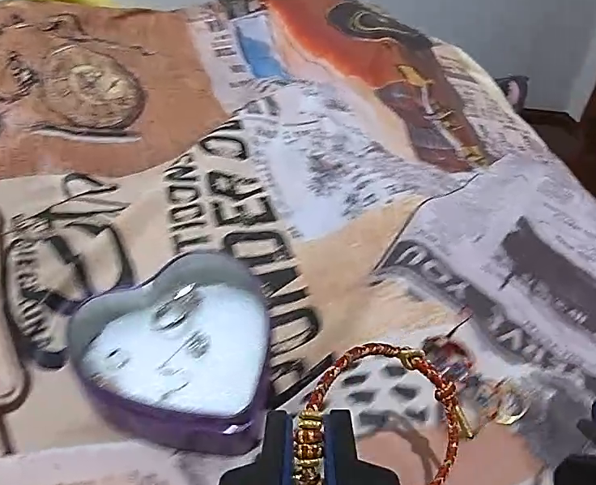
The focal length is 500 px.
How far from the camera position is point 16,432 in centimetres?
20.2

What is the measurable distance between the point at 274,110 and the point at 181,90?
205 mm

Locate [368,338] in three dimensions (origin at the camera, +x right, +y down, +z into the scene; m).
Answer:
(0.033, 0.044, 0.225)

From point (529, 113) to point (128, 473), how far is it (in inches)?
88.43

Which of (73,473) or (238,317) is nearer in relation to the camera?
(73,473)

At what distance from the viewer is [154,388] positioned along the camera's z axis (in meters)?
0.21

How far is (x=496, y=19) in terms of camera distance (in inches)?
64.69

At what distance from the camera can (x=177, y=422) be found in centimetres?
19.3

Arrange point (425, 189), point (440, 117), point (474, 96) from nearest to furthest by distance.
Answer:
point (425, 189)
point (440, 117)
point (474, 96)

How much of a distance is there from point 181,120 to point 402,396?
44.3 cm

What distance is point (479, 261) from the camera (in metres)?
0.28

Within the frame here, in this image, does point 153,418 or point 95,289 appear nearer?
point 153,418

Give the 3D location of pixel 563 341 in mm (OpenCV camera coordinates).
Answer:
(148, 52, 246)

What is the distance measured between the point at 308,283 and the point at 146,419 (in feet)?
0.42

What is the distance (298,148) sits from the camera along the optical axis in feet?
1.33

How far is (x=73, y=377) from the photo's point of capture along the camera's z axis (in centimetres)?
23.5

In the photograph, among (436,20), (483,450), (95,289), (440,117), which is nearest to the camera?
(483,450)

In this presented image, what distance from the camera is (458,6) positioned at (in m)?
1.56

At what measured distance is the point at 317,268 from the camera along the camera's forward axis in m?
0.30

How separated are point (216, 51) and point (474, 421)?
0.63m

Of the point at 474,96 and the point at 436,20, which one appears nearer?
the point at 474,96

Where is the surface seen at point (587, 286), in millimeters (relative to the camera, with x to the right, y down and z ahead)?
(198, 26, 299)

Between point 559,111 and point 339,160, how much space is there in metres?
2.17
